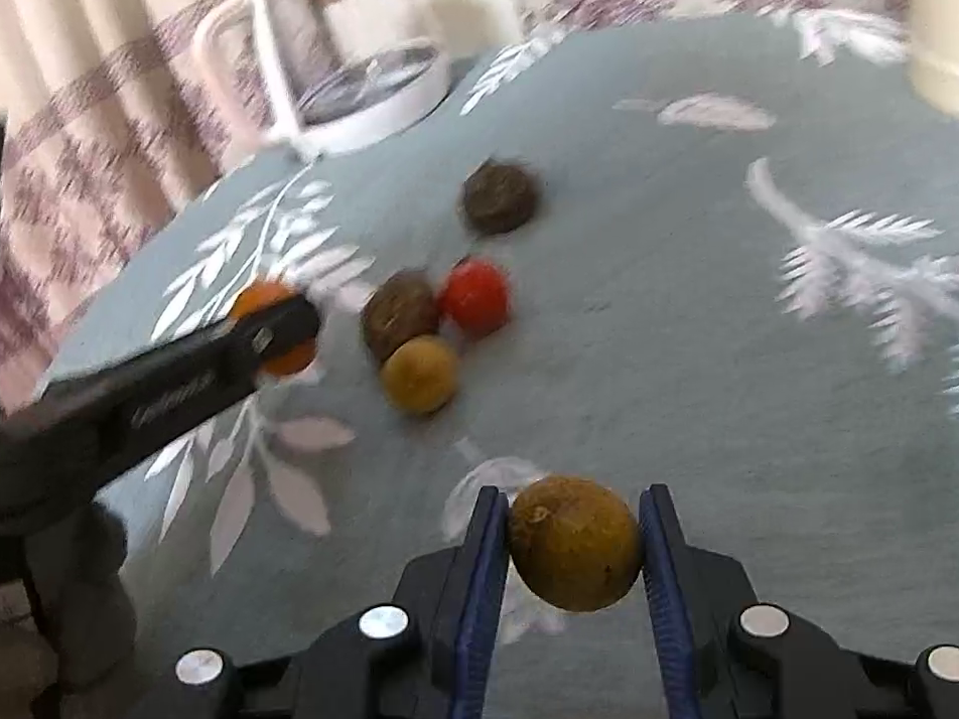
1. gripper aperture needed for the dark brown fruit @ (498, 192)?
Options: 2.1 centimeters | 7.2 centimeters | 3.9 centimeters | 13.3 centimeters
3.9 centimeters
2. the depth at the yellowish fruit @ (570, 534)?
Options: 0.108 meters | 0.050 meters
0.108 meters
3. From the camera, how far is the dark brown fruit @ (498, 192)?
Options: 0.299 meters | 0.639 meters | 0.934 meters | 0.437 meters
0.299 meters
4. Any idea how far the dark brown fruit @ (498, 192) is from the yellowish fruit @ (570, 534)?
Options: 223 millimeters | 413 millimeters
223 millimeters
